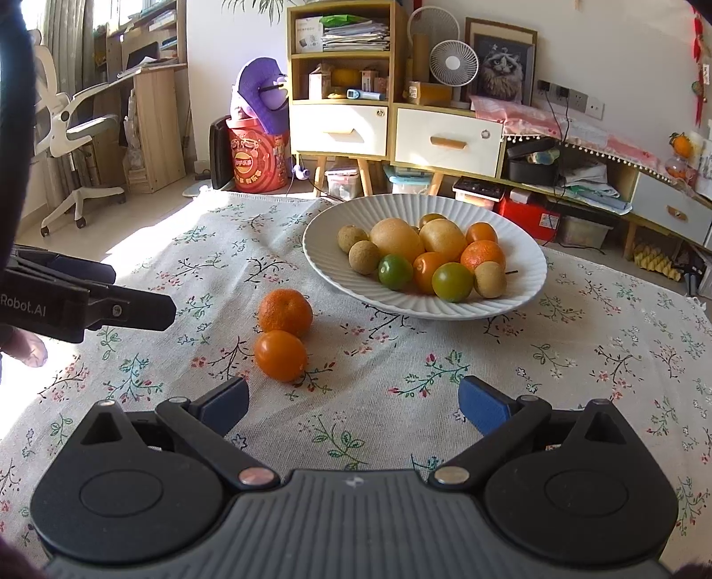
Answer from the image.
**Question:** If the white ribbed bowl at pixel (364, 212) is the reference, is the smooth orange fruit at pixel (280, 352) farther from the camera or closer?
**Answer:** closer

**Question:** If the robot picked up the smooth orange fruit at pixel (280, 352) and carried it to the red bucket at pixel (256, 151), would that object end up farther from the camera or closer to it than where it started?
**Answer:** farther

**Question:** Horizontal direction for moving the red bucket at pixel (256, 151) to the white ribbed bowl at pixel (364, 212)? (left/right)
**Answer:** right

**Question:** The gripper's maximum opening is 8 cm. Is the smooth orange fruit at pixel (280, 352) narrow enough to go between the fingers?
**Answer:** yes

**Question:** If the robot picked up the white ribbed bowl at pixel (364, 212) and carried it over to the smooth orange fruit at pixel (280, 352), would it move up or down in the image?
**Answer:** down

